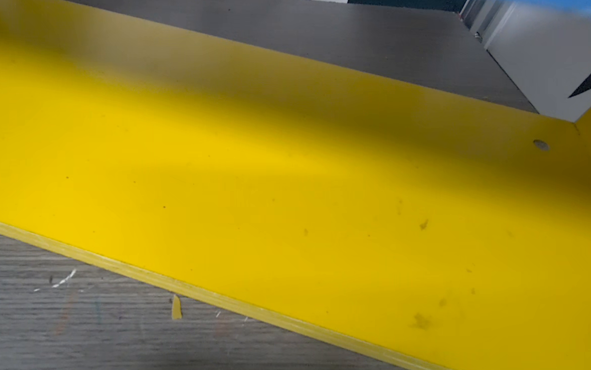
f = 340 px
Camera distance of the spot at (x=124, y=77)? about 23.2 centimetres
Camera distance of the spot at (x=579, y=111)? about 34.6 centimetres
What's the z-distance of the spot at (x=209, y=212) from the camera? about 17.4 centimetres
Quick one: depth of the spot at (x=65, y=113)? about 19.6 centimetres
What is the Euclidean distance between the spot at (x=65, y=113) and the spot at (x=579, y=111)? about 40.9 centimetres
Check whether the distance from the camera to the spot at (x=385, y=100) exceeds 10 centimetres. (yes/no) yes
